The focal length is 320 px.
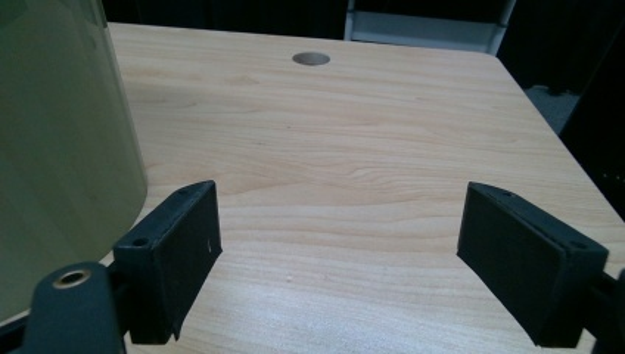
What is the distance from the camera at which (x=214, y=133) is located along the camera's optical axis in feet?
0.908

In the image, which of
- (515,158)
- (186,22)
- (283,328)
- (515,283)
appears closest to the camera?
(515,283)

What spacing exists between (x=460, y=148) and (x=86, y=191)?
0.264 meters

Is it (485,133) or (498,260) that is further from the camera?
(485,133)

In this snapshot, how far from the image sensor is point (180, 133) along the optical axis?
0.904 feet

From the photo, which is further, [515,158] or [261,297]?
[515,158]

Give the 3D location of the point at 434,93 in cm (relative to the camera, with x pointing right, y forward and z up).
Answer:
(13.3, 34.7, 9.0)

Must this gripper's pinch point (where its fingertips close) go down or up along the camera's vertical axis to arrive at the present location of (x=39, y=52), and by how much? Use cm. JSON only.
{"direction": "up", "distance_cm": 5.4}

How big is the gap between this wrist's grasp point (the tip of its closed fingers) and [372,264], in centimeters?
8.4

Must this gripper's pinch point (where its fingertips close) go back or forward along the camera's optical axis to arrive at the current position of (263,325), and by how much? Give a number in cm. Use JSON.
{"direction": "forward", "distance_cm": 4.0}

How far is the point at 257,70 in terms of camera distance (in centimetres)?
38.4

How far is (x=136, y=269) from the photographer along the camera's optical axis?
0.207ft

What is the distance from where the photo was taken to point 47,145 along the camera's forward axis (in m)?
0.132

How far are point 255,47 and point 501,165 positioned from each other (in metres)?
0.342

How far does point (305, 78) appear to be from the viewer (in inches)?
14.47

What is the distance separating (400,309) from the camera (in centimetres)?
16.1

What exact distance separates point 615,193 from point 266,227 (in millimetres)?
1423

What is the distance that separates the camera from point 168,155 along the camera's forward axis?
25.1 centimetres

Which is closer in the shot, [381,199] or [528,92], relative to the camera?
[381,199]

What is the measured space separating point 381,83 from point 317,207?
210 mm

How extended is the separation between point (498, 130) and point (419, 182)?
11.9 cm

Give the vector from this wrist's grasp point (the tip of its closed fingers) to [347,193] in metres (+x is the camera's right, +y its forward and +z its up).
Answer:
(0.016, 0.111, -0.005)

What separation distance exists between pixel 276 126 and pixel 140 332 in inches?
9.25

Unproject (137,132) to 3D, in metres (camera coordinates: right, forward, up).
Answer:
(-0.151, 0.277, 0.039)

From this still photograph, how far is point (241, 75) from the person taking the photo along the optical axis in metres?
0.368

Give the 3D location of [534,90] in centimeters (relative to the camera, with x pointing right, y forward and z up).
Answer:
(130.9, 187.3, 50.7)

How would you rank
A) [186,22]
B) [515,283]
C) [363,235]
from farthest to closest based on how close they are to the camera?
1. [186,22]
2. [363,235]
3. [515,283]
